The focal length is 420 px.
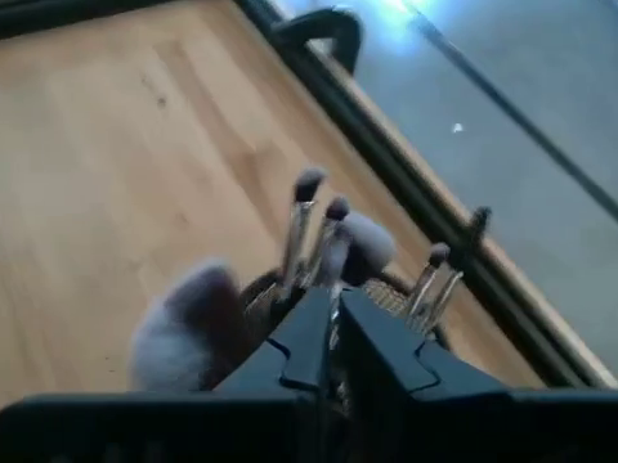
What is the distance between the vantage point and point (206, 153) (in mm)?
301

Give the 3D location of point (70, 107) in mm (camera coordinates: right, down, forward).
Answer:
(-176, -91, 303)

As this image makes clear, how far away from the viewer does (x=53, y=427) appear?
3.5 centimetres

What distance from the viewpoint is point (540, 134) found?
1.660 meters

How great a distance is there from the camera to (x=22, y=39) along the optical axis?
0.330 m

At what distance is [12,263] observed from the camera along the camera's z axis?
0.240m

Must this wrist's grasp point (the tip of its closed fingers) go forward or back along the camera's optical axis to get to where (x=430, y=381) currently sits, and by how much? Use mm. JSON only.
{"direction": "back", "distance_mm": 48}

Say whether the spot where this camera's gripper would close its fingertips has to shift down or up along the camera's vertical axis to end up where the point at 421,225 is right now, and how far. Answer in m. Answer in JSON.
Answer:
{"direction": "up", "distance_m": 0.023}

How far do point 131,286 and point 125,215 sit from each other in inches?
1.96

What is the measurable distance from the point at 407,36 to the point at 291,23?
1725 millimetres

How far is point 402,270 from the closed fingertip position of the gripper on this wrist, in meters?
0.176

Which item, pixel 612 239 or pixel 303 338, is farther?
pixel 612 239

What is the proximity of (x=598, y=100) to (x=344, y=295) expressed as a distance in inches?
86.50

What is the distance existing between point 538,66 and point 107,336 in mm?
2163

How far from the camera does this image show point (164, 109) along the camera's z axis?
1.034 feet

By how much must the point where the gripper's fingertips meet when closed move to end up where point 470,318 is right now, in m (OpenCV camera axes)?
(0.094, 0.036, 0.158)

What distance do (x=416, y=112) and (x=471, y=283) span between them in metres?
1.462

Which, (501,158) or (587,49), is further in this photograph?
(587,49)

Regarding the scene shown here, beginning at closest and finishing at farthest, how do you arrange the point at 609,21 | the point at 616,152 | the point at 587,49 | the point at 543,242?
the point at 543,242, the point at 616,152, the point at 587,49, the point at 609,21

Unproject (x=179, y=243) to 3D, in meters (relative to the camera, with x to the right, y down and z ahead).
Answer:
(-0.082, 0.008, 0.263)

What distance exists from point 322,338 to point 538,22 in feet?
8.246

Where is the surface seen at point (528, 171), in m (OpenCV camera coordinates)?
(0.802, -0.219, 1.548)

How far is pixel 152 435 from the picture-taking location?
35 millimetres

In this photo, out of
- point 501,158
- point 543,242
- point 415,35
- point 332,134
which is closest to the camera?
point 332,134

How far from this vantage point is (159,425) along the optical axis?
1.37 inches

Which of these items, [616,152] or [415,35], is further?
[415,35]

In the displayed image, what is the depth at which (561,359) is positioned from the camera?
9.75 inches
